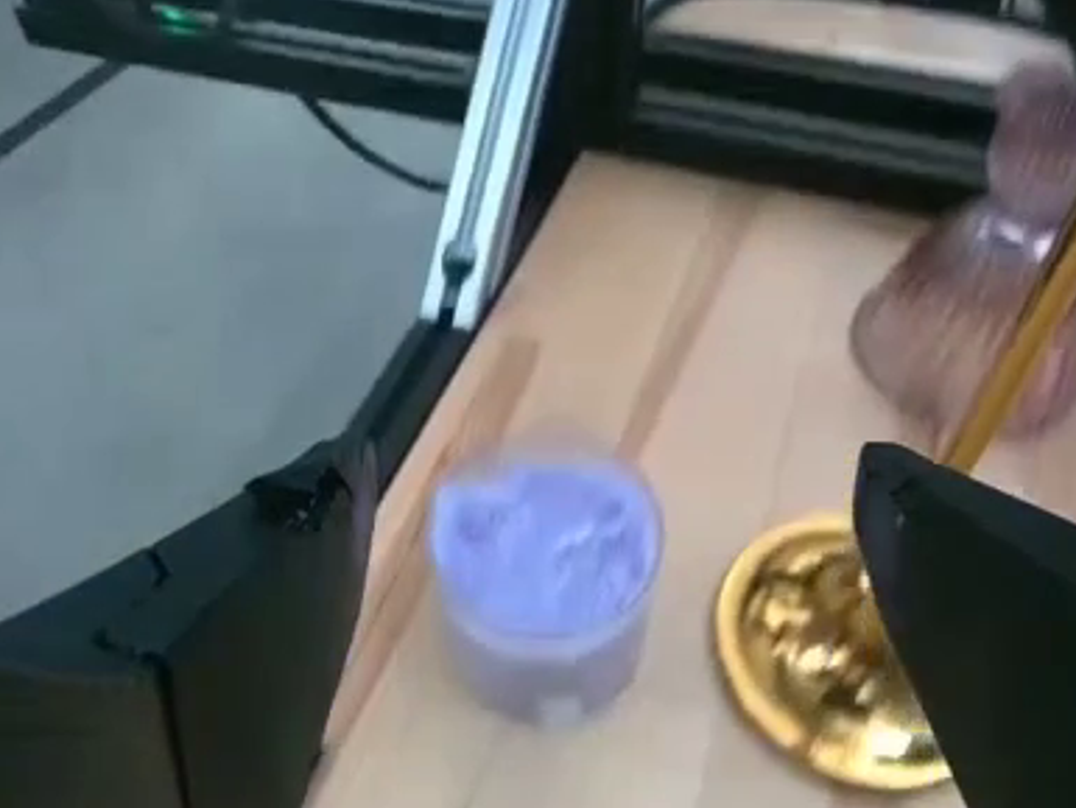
A grasp on the little violet candle holder at x=546, y=577 requires a jaw opening of about 0.047 m.
The actual distance between the little violet candle holder at x=546, y=577 and the gold stemmed candle holder at x=825, y=638 is close to 0.070 m.
